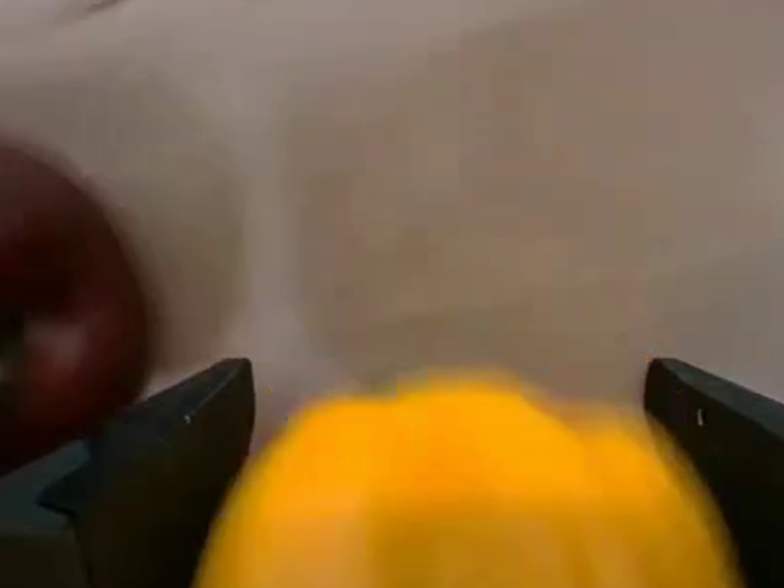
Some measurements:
what depth is the yellow bell pepper at (456, 513) at -> Approximately 7.1 cm.
Side offset from my fingertips to the yellow bell pepper at (456, 513)? -> Left: 0.4 cm.
